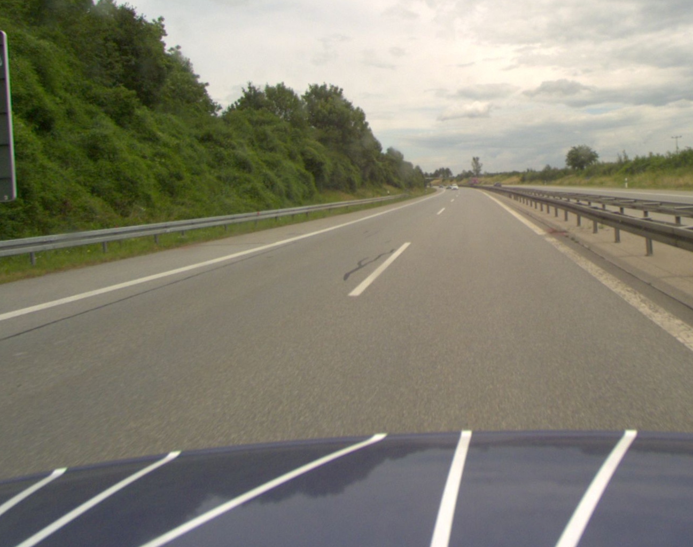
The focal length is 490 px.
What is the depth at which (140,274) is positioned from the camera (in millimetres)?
11824

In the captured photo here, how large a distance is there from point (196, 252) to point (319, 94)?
52.1m

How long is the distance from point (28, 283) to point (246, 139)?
88.0 feet

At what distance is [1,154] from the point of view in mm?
12802

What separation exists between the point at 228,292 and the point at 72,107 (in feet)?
56.2

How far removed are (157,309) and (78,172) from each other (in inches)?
575

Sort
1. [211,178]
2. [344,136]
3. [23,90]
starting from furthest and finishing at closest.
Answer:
[344,136]
[211,178]
[23,90]

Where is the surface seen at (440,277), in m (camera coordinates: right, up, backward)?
(1.67, -0.08, -8.44)

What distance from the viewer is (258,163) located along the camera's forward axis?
1307 inches

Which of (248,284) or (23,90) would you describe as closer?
(248,284)

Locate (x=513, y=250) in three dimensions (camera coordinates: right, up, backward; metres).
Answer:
(3.95, 0.50, -11.01)

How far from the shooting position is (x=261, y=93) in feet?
142

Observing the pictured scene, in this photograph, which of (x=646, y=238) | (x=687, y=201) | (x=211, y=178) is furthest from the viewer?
(x=211, y=178)

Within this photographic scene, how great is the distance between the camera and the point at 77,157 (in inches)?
804

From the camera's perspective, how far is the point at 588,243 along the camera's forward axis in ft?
36.0

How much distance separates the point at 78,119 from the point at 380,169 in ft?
174

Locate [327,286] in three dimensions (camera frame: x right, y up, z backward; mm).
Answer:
(-221, -191, -8705)

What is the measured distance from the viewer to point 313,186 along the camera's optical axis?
38889mm

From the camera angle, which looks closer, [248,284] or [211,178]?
[248,284]

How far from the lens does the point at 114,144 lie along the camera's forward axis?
69.3 ft

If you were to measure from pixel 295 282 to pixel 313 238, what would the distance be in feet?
24.9

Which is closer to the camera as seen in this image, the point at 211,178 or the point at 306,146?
the point at 211,178

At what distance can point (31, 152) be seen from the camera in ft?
54.3
